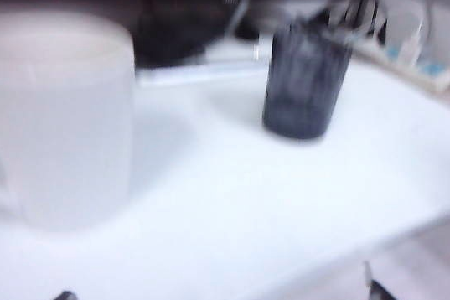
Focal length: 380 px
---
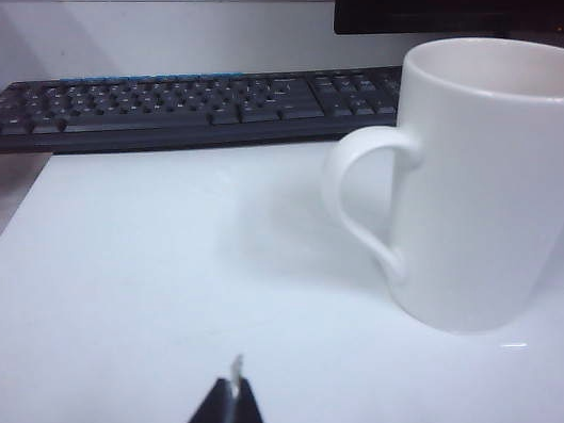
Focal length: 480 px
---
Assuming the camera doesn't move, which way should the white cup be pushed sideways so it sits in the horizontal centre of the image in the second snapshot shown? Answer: left
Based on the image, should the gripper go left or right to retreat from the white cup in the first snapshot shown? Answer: right
